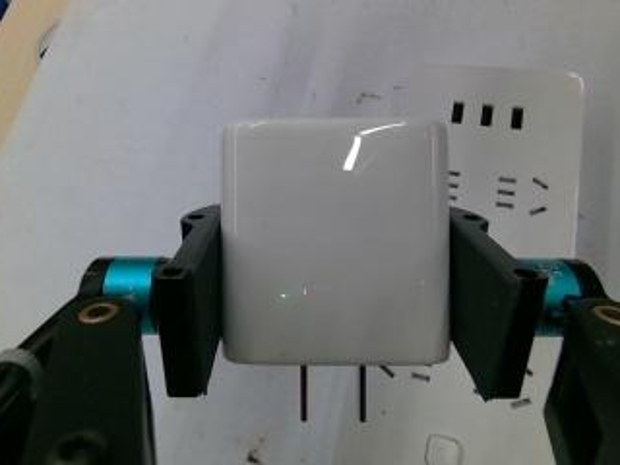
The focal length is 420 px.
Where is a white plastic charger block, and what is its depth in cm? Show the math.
Pixel: (336, 208)
Edge pixels: (336, 121), (336, 363)
Apparent span = 363 - 121 = 242 px
Actual span ≈ 5.0 cm
Distance = focal length × actual span / apparent span = 420 × 5.0 / 242 = 8.7 cm
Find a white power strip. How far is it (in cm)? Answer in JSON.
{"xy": [510, 111], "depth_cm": 20.7}
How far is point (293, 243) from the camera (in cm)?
8.6
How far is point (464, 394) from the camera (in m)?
0.172
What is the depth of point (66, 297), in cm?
25.8
